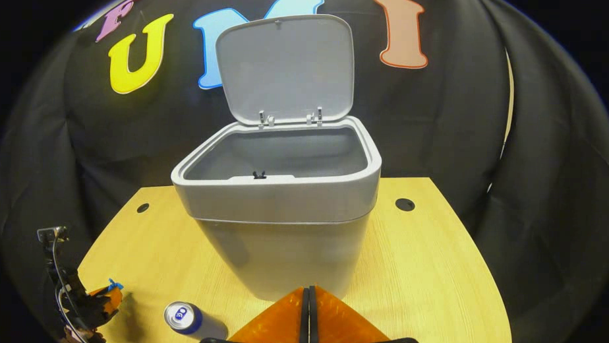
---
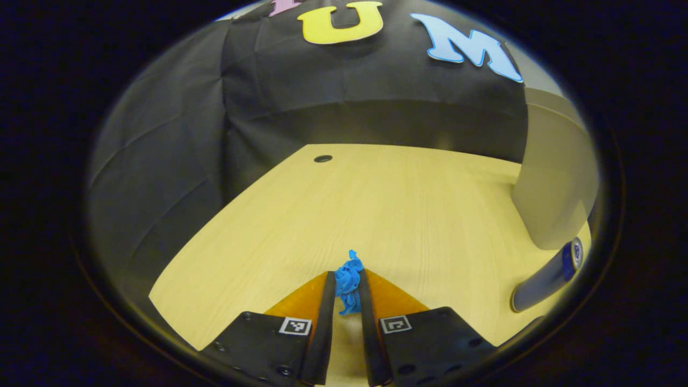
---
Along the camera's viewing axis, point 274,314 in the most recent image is 0.060 meters out.
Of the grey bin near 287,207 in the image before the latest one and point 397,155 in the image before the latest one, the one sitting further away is point 397,155 in the image before the latest one.
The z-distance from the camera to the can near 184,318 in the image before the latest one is 0.166 meters.
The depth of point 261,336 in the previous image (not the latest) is 0.067 meters.
